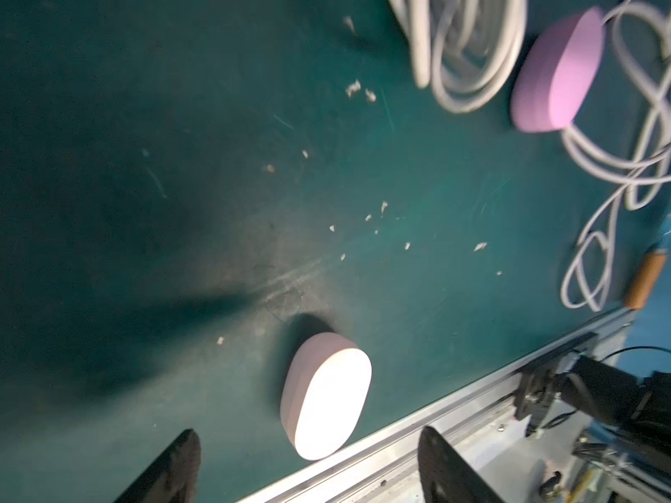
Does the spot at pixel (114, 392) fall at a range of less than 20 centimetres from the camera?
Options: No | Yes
Yes
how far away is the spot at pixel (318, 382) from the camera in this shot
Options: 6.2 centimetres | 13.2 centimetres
13.2 centimetres
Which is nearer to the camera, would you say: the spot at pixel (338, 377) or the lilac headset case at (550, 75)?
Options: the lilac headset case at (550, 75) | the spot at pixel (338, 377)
the spot at pixel (338, 377)
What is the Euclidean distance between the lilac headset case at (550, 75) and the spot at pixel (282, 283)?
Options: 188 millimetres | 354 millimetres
188 millimetres
